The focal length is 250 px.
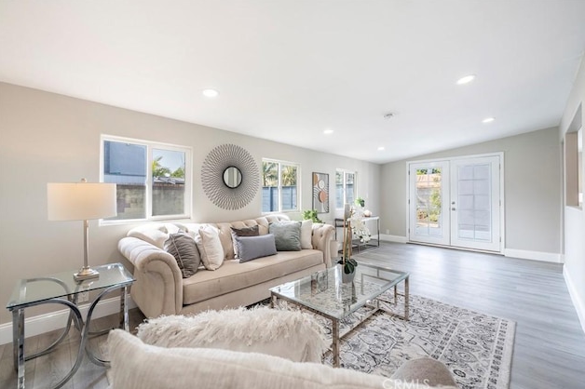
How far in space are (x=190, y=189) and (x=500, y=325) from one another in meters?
3.58

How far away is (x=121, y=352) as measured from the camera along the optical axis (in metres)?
0.52

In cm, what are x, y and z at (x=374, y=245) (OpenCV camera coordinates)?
(201, 124, 609)

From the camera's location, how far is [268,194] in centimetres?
422

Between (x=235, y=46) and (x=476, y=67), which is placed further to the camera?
(x=476, y=67)

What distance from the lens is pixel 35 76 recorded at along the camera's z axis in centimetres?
200

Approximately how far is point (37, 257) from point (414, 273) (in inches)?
176

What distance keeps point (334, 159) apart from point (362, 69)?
3.41 meters

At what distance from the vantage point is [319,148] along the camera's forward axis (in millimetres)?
4934

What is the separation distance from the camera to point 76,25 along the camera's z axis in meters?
1.51

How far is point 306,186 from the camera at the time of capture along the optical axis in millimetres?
4857

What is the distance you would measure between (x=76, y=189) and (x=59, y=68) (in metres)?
0.96

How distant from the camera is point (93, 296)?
8.05ft

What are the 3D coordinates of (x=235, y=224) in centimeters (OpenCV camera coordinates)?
(-75, 40, 331)

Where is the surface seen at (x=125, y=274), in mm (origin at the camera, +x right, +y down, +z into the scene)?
(-1360, 649, 2049)

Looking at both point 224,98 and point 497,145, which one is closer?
point 224,98

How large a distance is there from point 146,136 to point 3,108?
1048 millimetres

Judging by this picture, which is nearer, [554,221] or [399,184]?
[554,221]

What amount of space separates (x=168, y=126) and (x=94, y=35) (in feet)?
4.69

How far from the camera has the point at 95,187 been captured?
6.04 ft

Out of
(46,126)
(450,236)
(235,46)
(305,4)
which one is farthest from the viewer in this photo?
(450,236)

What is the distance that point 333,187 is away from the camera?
551 cm

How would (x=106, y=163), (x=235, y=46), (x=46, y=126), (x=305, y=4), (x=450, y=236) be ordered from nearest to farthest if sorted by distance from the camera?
(x=305, y=4) < (x=235, y=46) < (x=46, y=126) < (x=106, y=163) < (x=450, y=236)
